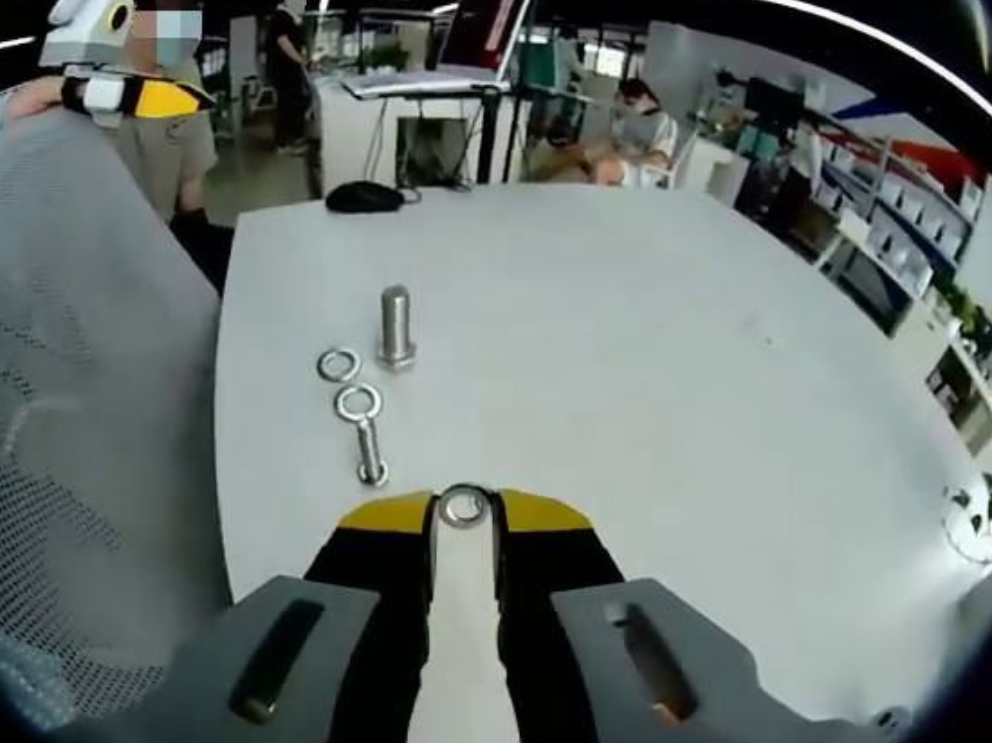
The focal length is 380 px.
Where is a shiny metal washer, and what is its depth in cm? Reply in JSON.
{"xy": [352, 390], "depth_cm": 27.3}
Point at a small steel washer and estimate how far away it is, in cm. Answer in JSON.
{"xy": [332, 354], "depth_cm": 29.9}
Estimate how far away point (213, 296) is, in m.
0.344
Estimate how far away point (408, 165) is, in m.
2.517
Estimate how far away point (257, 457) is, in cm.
22.1
